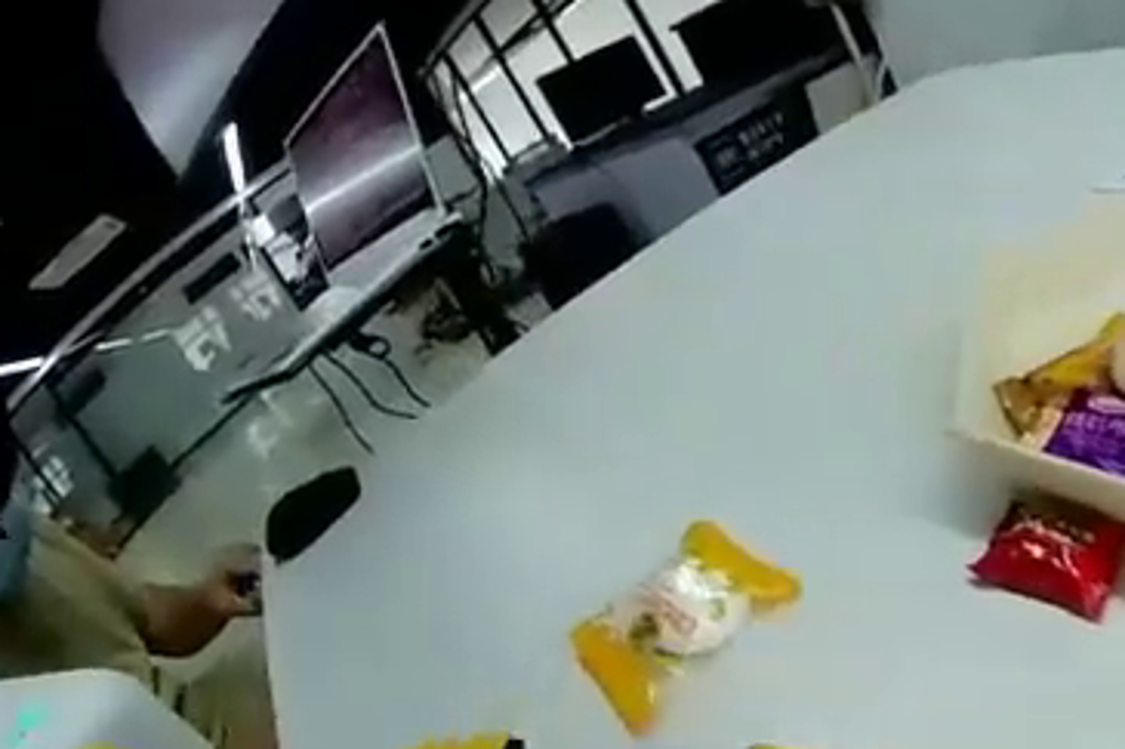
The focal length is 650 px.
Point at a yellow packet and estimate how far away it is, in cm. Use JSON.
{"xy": [716, 587], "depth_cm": 21.0}
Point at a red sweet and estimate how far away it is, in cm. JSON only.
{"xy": [1052, 550], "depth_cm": 15.7}
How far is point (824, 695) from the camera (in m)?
0.18
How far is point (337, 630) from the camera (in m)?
0.34
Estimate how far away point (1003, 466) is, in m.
0.18
